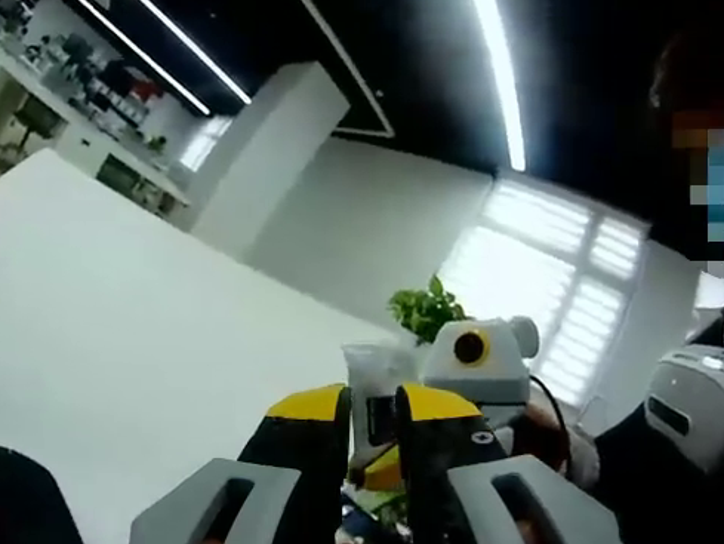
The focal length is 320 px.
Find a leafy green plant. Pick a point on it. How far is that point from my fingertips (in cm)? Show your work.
Where the fingertips would meet: at (362, 364), depth ≈ 12.4 cm
Leafy green plant: at (421, 312), depth ≈ 121.5 cm
Forward = object depth − fingertip depth = 121.5 − 12.4 = 109.1 cm
Right of the fingertips ≈ 21.1 cm
Down from the fingertips ≈ 22.2 cm
Total distance = √(forward² + right² + down²) = √(109.1² + 21.1² + 22.2²) = 113.3 cm
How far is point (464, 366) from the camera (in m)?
0.213
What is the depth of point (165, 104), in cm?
473.1
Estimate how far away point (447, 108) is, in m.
2.705
